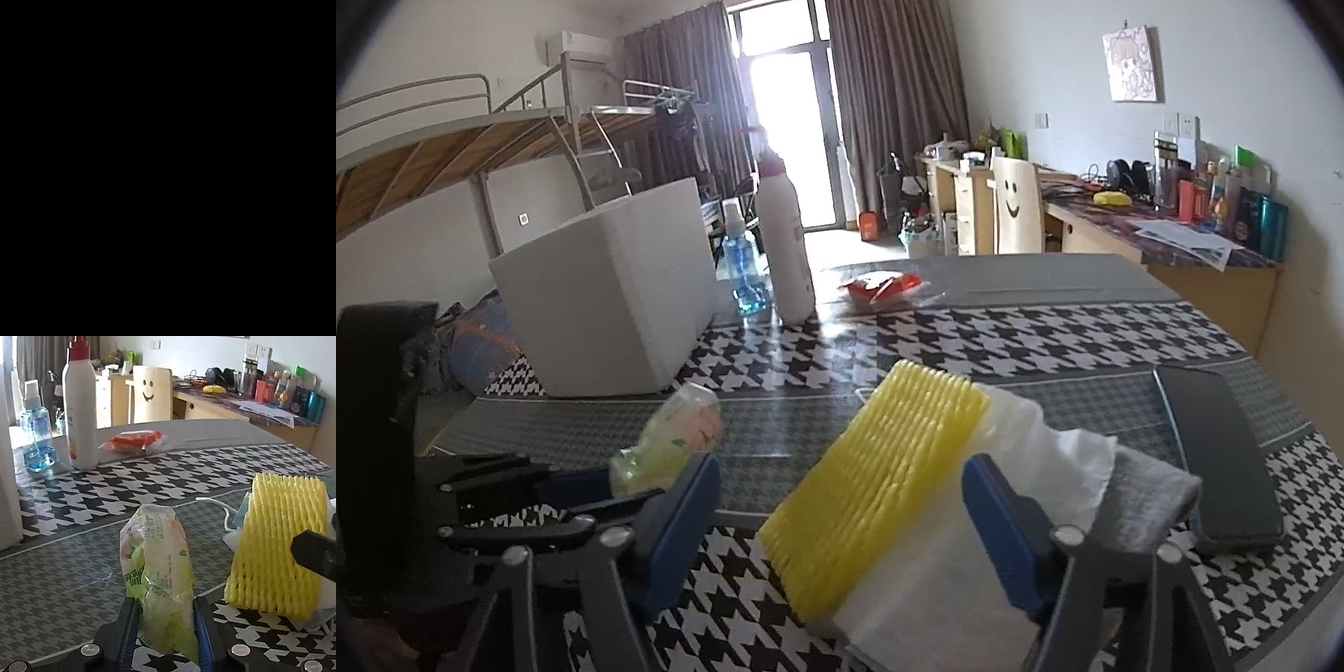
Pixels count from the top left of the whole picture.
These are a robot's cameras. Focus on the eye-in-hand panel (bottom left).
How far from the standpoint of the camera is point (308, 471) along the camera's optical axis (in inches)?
15.90

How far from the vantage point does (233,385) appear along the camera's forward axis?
3.945ft

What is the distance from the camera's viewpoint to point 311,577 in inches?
5.64

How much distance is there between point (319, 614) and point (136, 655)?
5.13 inches

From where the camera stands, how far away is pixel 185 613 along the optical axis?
0.341 ft

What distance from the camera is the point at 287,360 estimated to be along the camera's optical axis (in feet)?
3.351

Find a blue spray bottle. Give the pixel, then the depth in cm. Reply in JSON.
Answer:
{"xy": [36, 431], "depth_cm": 28.4}

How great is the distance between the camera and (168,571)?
0.115 meters

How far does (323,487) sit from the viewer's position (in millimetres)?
172

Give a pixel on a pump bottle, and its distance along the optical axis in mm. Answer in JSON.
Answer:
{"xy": [81, 404], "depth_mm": 263}

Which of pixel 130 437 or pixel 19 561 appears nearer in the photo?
pixel 19 561

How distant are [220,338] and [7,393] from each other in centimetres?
302.0

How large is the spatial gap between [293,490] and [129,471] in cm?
20.5

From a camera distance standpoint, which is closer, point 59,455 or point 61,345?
point 59,455

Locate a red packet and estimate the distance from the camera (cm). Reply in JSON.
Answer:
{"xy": [135, 441], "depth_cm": 35.2}

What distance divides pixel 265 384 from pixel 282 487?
110.6 cm

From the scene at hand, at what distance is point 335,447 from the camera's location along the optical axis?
0.953 meters

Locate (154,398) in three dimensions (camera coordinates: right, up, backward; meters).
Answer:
(-0.063, 0.510, -1.100)

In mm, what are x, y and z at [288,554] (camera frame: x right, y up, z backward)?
(87, -34, -157)

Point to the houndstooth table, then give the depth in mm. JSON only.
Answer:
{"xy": [91, 487], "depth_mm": 279}

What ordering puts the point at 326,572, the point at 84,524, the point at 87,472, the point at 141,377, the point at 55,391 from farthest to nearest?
the point at 55,391
the point at 141,377
the point at 87,472
the point at 84,524
the point at 326,572
